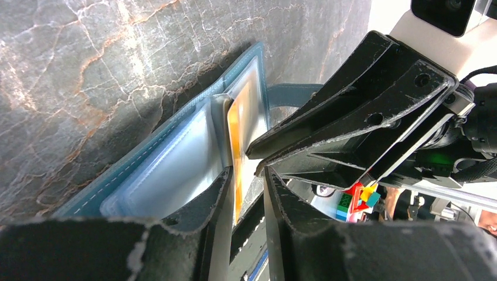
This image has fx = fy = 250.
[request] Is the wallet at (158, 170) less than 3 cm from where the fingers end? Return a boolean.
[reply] false
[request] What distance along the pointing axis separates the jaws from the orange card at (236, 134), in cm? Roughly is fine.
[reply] 2
